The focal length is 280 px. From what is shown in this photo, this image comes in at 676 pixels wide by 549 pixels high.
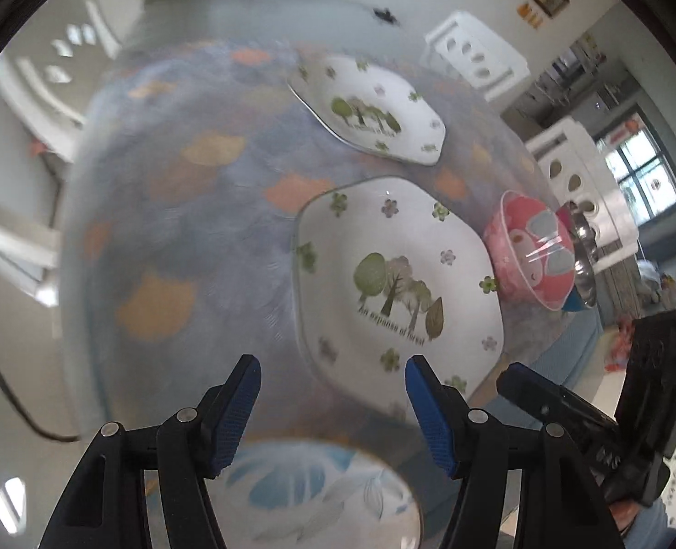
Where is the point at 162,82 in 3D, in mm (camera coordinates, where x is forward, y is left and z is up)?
(234, 210, 239)

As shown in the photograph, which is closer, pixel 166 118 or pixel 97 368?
pixel 97 368

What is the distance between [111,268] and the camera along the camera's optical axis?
15.9 cm

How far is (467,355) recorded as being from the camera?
0.220m

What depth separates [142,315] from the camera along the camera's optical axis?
0.159m

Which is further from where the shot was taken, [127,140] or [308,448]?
[127,140]

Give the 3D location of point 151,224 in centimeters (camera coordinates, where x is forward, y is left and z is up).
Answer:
(18.1, 14.3, 4.0)

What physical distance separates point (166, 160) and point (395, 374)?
0.880 feet

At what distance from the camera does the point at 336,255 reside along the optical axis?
0.742 ft

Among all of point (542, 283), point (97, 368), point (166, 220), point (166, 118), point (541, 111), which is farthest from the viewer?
point (541, 111)

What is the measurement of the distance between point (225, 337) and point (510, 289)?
26.4 centimetres

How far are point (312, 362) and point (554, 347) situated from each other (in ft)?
1.160

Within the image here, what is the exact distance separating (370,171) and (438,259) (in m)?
0.114

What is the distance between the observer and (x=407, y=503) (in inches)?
5.87

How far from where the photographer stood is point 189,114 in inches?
9.00

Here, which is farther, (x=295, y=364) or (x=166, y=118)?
(x=166, y=118)

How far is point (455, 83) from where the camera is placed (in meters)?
0.521

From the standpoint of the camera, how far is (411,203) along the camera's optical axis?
0.832ft

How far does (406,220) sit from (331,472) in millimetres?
222

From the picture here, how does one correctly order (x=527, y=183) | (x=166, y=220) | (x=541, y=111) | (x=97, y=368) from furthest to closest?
(x=541, y=111), (x=527, y=183), (x=166, y=220), (x=97, y=368)

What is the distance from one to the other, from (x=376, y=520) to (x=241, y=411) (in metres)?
0.158

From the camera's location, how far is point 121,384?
5.40 inches

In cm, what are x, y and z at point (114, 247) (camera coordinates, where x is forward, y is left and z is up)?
(16.4, 16.9, 2.3)
